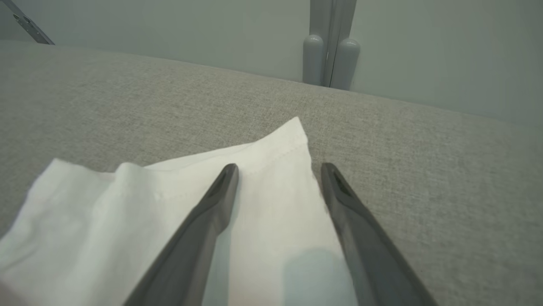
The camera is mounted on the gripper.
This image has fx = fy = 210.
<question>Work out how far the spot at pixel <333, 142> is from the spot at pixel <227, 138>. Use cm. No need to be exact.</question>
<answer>6</answer>
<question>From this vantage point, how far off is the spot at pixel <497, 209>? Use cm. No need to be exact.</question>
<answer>10</answer>
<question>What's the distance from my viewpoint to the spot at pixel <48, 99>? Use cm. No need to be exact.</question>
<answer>15</answer>
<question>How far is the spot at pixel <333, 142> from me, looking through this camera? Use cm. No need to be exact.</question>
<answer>12</answer>
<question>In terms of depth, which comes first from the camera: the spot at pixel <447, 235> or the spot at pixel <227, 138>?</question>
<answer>spot at pixel <447, 235></answer>
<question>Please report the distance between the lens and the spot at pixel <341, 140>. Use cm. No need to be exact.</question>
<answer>12</answer>
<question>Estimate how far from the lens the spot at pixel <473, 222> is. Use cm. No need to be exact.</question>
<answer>9</answer>
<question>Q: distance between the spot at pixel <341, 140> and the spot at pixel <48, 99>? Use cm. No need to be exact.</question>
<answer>21</answer>
